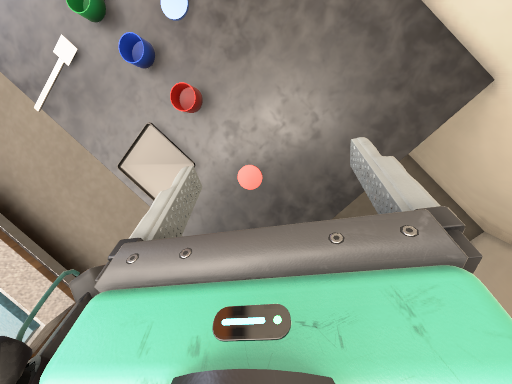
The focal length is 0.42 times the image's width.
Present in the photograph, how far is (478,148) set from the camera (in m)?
0.67

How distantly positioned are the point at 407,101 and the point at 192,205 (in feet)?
1.72

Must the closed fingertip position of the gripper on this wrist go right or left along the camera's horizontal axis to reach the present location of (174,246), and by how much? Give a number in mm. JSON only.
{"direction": "left", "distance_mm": 40}

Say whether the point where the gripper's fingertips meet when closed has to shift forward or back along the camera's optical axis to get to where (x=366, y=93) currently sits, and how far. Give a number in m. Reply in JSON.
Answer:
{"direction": "forward", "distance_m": 0.321}

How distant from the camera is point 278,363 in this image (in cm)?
4.7

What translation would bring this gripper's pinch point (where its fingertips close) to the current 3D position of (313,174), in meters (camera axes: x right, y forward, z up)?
(0.128, 0.379, 0.023)

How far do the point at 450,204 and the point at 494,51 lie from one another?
1068 millimetres

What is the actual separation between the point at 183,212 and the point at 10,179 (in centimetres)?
224.0

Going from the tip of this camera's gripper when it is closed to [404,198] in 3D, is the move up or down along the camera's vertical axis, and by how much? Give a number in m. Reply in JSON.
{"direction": "down", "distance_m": 0.022}

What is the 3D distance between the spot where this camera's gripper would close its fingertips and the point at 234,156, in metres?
0.41

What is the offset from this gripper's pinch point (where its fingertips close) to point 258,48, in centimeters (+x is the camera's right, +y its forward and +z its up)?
(-0.5, 33.1, 29.5)

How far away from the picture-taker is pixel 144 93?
21.84 inches

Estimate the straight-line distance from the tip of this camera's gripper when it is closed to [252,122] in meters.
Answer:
0.40

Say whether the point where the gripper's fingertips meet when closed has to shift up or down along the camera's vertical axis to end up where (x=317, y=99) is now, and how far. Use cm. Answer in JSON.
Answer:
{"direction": "up", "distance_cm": 18.6}

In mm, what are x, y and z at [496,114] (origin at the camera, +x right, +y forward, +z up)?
(548, 514, 177)

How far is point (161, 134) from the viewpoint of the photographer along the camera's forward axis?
0.56m

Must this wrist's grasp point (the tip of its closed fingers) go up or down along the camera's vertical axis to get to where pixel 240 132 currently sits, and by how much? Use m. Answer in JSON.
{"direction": "up", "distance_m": 0.124}

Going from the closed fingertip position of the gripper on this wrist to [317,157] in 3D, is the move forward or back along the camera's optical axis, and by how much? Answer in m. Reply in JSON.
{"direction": "forward", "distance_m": 0.368}

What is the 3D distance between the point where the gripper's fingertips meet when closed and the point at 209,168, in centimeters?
43.5

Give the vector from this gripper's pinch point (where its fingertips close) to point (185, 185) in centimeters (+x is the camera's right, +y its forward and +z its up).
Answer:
(-5.7, -1.4, -1.5)
